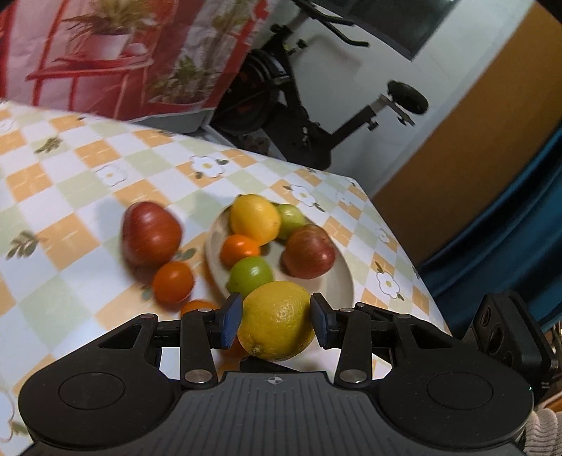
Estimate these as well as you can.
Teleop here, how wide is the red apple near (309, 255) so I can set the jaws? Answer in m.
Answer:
0.064 meters.
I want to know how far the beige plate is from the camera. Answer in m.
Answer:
0.345 meters.
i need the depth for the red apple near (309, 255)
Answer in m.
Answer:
0.295 meters.
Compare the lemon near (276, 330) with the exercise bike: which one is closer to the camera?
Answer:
The lemon.
